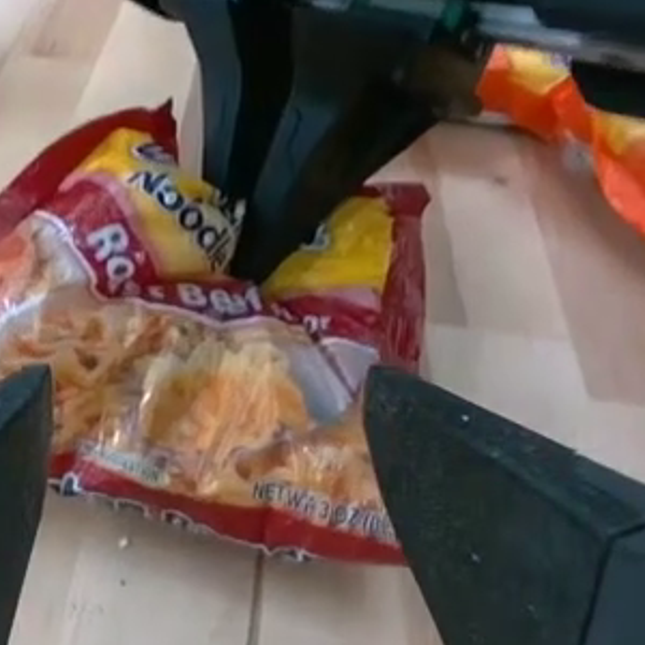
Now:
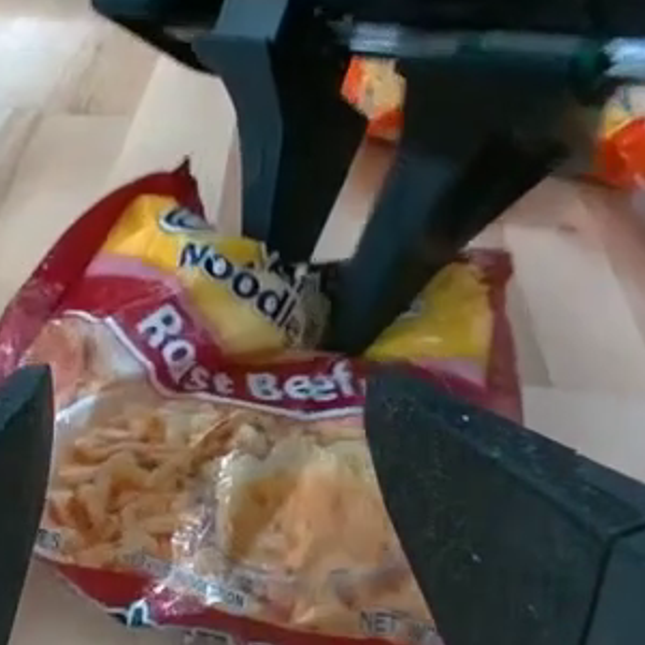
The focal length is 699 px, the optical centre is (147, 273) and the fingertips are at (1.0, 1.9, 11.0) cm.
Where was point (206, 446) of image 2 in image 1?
[138, 345]
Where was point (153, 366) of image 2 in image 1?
[96, 276]
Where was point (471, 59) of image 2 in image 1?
[360, 13]
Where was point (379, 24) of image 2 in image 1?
out of view
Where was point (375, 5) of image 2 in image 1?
out of view
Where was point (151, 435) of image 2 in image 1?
[91, 334]
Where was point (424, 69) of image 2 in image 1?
[322, 20]
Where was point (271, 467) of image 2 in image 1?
[192, 366]
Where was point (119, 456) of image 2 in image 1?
[63, 353]
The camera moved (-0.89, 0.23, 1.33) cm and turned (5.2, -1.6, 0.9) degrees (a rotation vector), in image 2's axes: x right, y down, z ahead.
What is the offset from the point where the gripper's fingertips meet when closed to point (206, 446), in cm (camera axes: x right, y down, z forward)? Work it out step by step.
Match in image 1: (138, 345)
Lens distortion: small
With the camera's turn undone = (138, 345) rotated by (-5.2, 1.6, -0.9) degrees = (159, 410)
Parallax in x = 159 - 206 = -47 px
Pixels from centre = 159 - 147 = 12 px
Depth = (focal length * move right - pixels from centre * move ahead) / parallax = (699 * (-0.89) - 12 * 1.33) / (-47) = (-622.11 - 15.96) / (-47) = -638.07 / (-47) = 13.6 cm
Right of the camera = (x - centre x) * depth / focal length = (206 - 147) * 13.6 / 699 = 1.1 cm
Down from the camera = (y - centre y) * depth / focal length = (446 - 273) * 13.6 / 699 = 3.4 cm
From the fingertips = (right, down, depth) - fingertips = (1.1, 3.4, 13.6) - (1.0, 1.9, 11.0) = (0.1, 1.5, 2.6) cm
Between the fingers? no
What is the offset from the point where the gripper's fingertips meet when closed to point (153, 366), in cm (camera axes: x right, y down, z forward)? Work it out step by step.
Match in image 1: (96, 276)
Lens distortion: small
With the camera's turn undone = (96, 276) rotated by (-5.2, 1.6, -0.9) degrees = (116, 340)
Parallax in x = 116 - 153 = -37 px
Pixels from centre = 116 - 147 = -31 px
Depth = (focal length * move right - pixels from centre * move ahead) / parallax = (699 * (-0.89) - (-31) * 1.33) / (-37) = (-622.11 - (-41.23)) / (-37) = -580.88 / (-37) = 15.7 cm
Right of the camera = (x - centre x) * depth / focal length = (153 - 147) * 15.7 / 699 = 0.1 cm
Down from the camera = (y - centre y) * depth / focal length = (366 - 273) * 15.7 / 699 = 2.1 cm
From the fingertips = (right, down, depth) - fingertips = (0.1, 2.1, 15.7) - (1.0, 1.9, 11.0) = (-0.9, 0.2, 4.7) cm
Between the fingers? no
